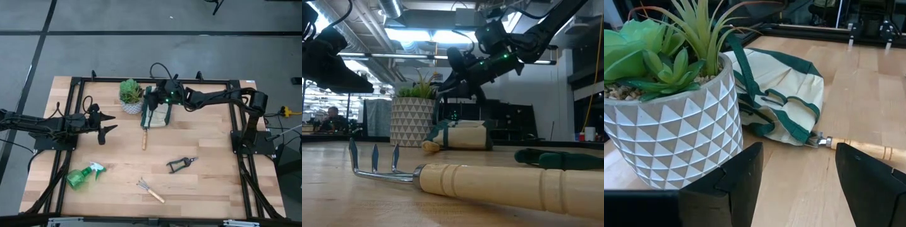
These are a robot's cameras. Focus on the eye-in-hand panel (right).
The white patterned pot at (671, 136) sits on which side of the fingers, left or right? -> I'm going with left.
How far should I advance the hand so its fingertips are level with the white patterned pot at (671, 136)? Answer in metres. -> 0.058m ahead.
